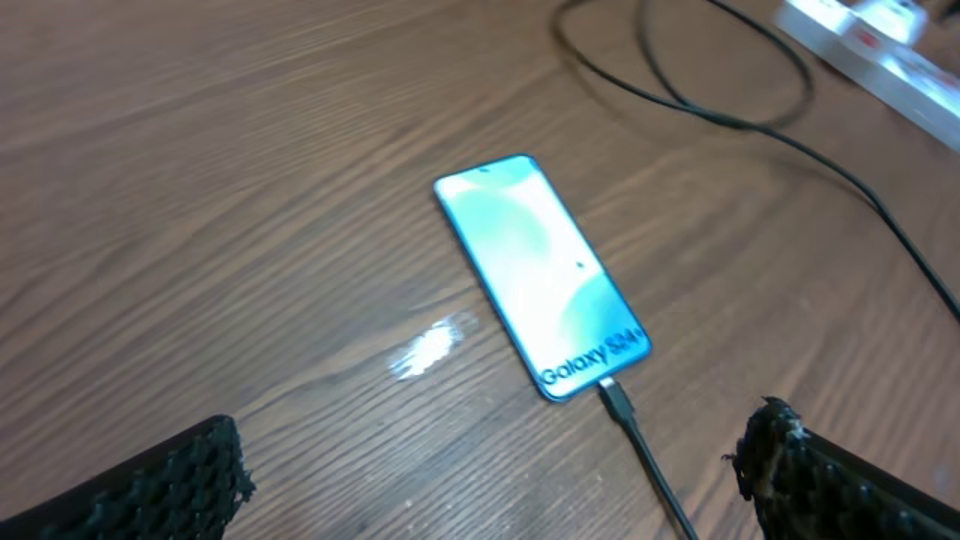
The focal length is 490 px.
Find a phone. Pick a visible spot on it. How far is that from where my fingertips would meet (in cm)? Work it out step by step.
Where the fingertips would meet: at (476, 444), depth: about 9.5 cm
Phone: at (542, 270), depth: about 29.6 cm
Forward = object depth - fingertip depth = 29.6 - 9.5 = 20.1 cm
Right of the fingertips: about 3.8 cm
Down from the fingertips: about -3.4 cm
Distance = sqrt(forward^2 + right^2 + down^2) = sqrt(20.1^2 + 3.8^2 + (-3.4)^2) = 20.7 cm
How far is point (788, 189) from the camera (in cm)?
37.8
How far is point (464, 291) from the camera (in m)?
0.290
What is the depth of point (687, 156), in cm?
37.6
